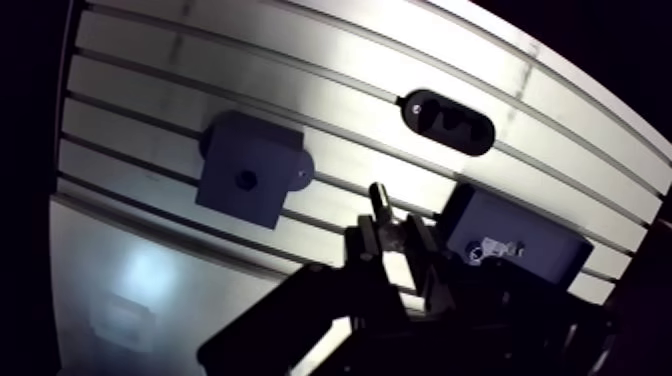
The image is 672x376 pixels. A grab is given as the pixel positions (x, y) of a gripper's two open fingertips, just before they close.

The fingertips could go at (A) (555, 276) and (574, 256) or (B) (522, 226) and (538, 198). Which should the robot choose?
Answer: B

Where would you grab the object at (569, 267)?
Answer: [[527, 224], [539, 204]]

